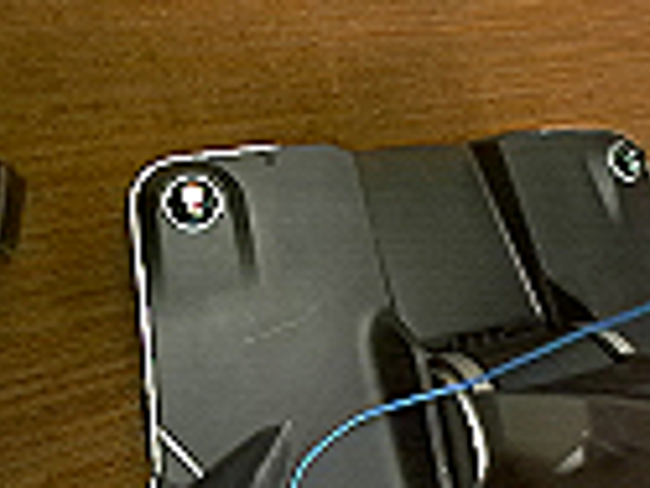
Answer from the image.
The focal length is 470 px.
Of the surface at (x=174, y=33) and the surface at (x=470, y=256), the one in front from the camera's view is the surface at (x=470, y=256).
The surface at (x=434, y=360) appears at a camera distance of 16.0 inches.
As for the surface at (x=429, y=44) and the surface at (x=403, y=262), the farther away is the surface at (x=429, y=44).
